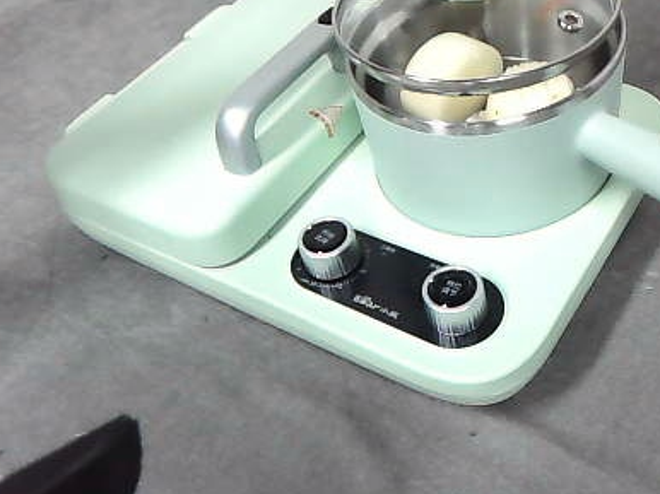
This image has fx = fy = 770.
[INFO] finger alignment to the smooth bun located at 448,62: Right: 0.013 metres, then up: 0.016 metres.
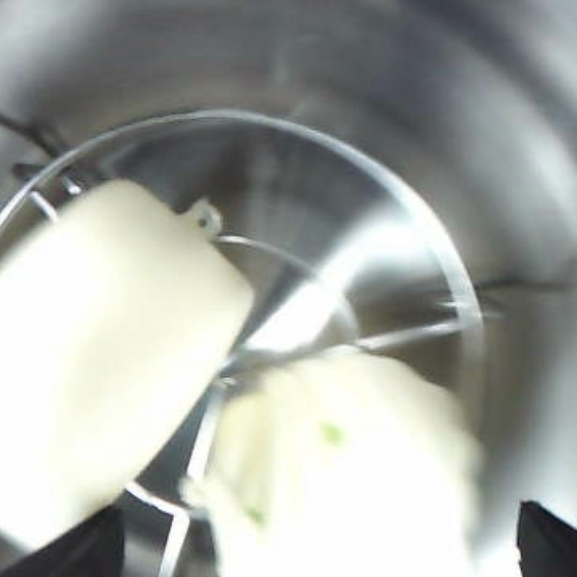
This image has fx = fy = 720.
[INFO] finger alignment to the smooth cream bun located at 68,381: Left: 0.043 metres, then up: 0.024 metres.
